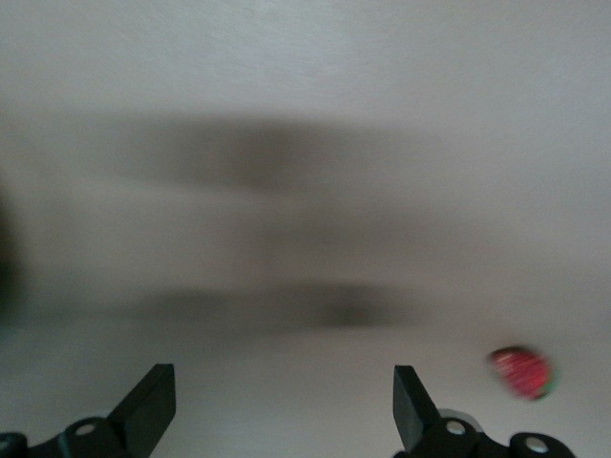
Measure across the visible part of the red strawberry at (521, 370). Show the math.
Physical span: about 3.3 cm
Edges: (506, 386), (540, 352)
Span in pixels = sqrt((540 - 506)^2 + (386 - 352)^2) = 48 px
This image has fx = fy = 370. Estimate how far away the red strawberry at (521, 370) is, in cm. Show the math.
Distance from the camera = focal length * physical span / span in pixels = 370 * 3.3 / 48 = 25.4 cm
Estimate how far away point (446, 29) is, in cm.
17.0
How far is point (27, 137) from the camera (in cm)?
16.9
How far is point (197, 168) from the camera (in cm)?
18.1
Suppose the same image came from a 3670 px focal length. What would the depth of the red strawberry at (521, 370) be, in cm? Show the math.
Distance from the camera = focal length * physical span / span in pixels = 3670 * 3.3 / 48 = 252.3 cm
